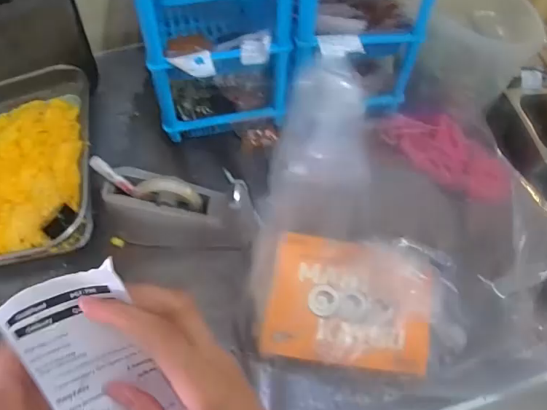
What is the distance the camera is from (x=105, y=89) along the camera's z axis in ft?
2.576

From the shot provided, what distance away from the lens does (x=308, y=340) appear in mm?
549

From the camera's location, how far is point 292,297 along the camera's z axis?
0.582 meters

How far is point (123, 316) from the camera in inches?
8.81

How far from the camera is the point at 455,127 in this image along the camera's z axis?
2.436 feet

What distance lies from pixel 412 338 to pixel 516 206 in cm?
27.7

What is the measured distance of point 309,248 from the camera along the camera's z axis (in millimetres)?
617

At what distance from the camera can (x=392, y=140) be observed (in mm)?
763

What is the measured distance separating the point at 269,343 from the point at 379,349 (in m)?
0.142

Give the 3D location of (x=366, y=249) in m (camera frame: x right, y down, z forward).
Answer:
(0.129, 0.059, 0.616)

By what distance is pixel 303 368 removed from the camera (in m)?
0.566

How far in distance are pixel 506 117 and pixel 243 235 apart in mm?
558

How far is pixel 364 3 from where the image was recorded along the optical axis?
2.170ft

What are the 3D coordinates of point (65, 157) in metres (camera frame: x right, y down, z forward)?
(-0.326, -0.083, 0.660)

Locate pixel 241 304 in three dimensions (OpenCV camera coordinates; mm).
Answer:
(-42, 131, 586)

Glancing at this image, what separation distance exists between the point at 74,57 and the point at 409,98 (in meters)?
0.700
